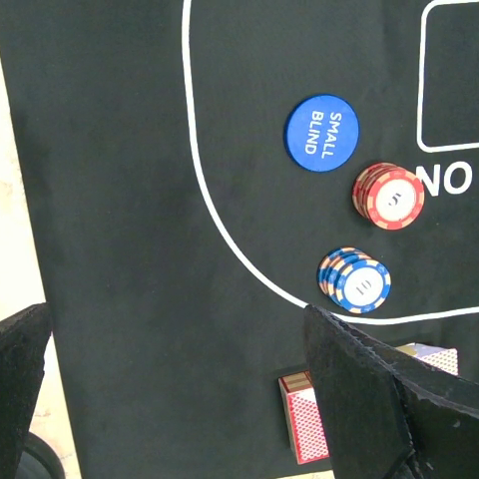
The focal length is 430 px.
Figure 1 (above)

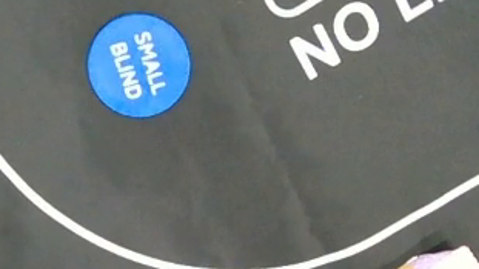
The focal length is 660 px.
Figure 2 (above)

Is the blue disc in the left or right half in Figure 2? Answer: left
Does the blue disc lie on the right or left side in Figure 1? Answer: right
